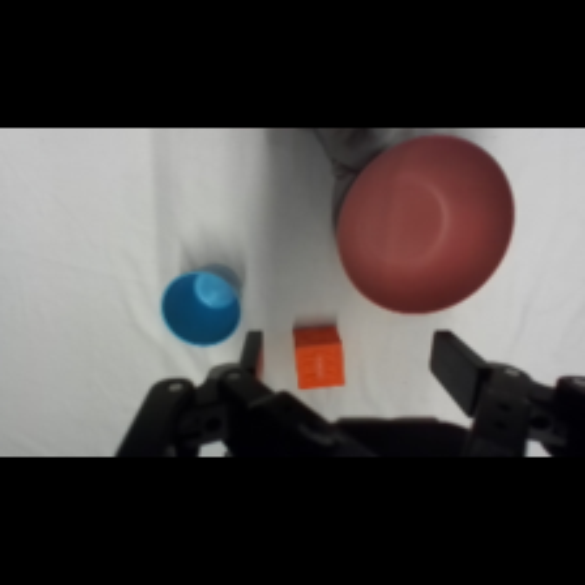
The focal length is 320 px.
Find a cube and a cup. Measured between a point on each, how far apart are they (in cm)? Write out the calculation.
Cube: at (317, 356), depth ≈ 36.2 cm
Cup: at (199, 309), depth ≈ 38.3 cm
Offset in the image plane ≈ 15.1 cm
Depth offset = 38.3 − 36.2 = 2.1 cm
Straight-line distance = √(offset in the image plane² + depth offset²) = √(15.1² + 2.1²) = 15.2 cm
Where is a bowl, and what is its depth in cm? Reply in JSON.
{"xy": [424, 223], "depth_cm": 36.7}
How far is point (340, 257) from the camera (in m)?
0.32
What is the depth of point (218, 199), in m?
0.36
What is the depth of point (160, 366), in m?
0.42
